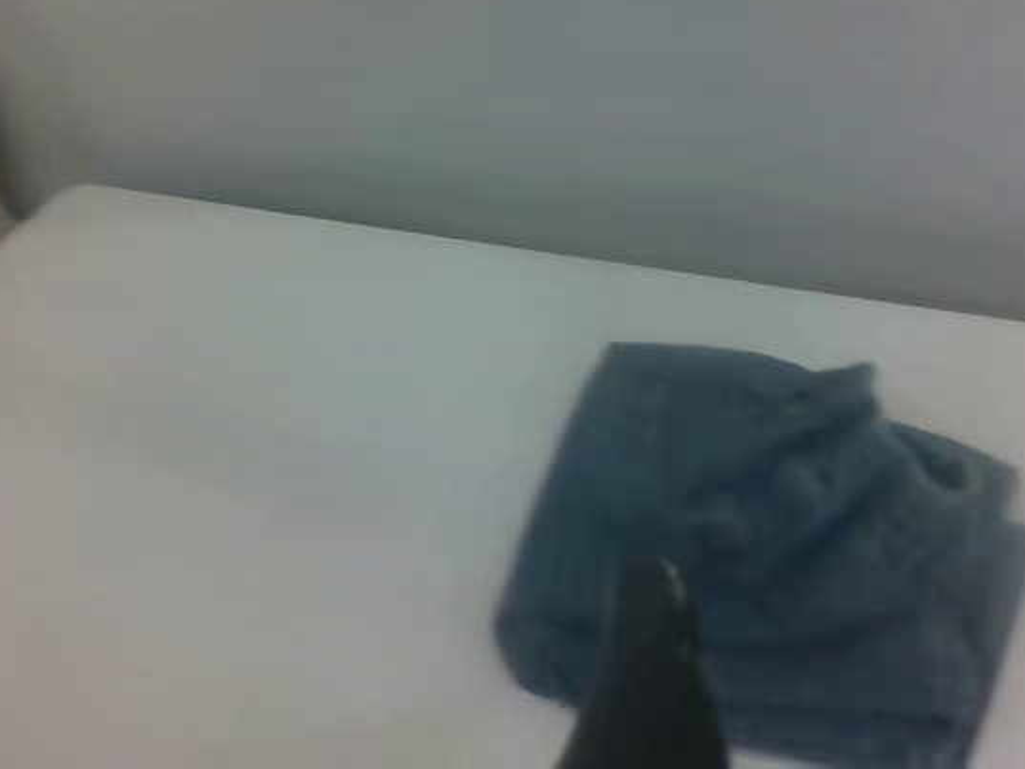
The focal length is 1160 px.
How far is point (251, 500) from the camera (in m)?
0.784
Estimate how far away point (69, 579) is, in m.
0.752
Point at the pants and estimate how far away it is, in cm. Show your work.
Position in the image: (772, 540)
Endpoints: (539, 491), (1014, 608)
Size in the image = sqrt((1014 - 539)^2 + (608 - 491)^2) = 489 px
Real size ≈ 28.0 cm
Depth = focal length * real size / size in the image = 1160 * 28.0 / 489 = 66.4 cm
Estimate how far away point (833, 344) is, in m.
0.833
